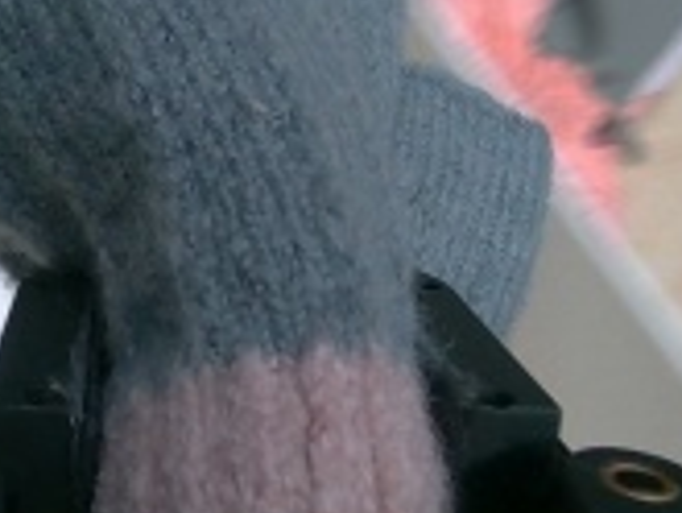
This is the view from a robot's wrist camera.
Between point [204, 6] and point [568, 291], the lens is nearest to point [204, 6].
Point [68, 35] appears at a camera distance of 8.2 centimeters.
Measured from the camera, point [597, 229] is 16.4 centimeters away.
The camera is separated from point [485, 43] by 30.5 centimeters.
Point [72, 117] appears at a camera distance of 8.3 centimeters.
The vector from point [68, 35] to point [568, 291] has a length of 11.1 centimeters.
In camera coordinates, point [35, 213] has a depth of 8.8 centimeters.
